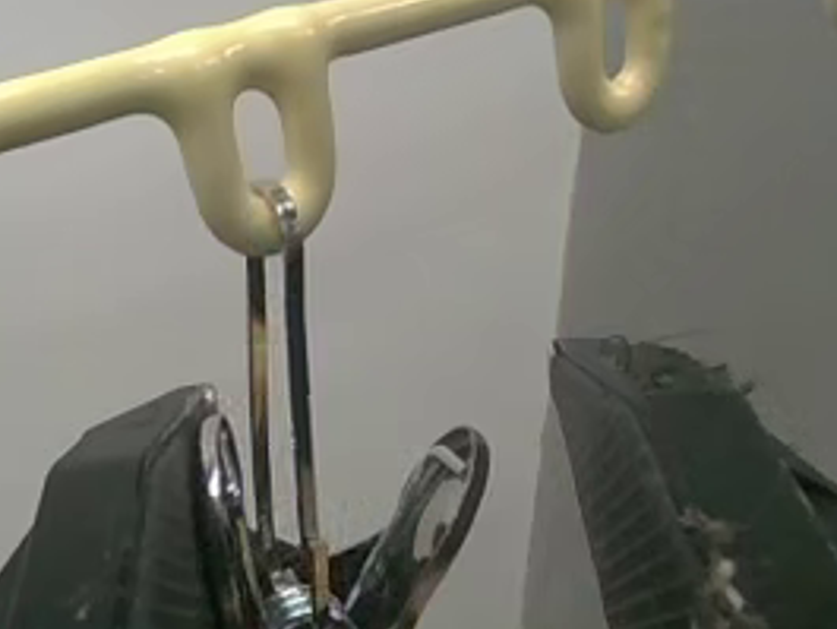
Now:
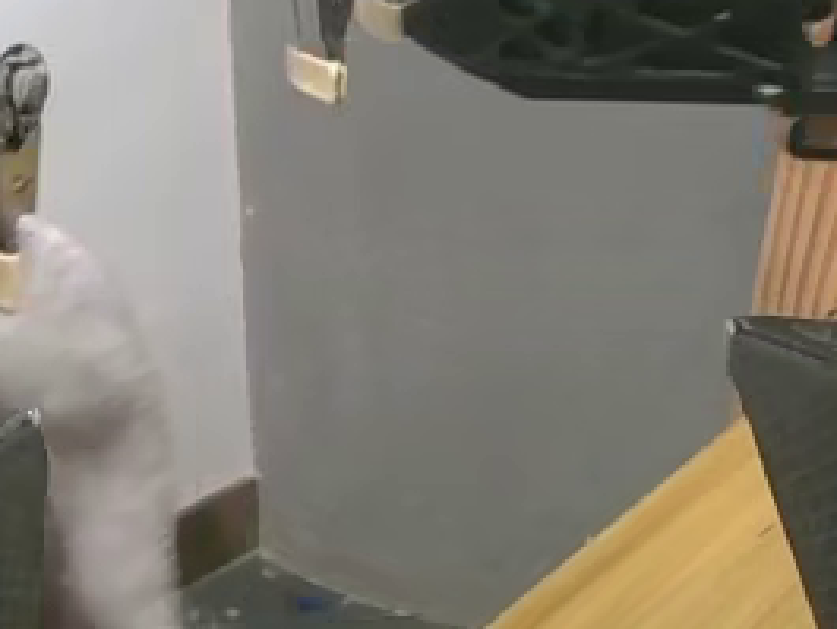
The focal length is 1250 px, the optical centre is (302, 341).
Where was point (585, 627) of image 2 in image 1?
out of view
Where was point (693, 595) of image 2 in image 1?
out of view
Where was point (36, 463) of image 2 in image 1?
on the gripper
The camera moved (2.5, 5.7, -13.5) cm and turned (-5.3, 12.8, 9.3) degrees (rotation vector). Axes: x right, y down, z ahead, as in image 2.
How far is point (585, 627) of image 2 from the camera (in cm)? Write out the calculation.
Match in image 1: out of view, so can't triangulate
Depth ≈ 43.7 cm
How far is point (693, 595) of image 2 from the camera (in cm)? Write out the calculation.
Match in image 1: out of view, so can't triangulate
Depth ≈ 45.1 cm
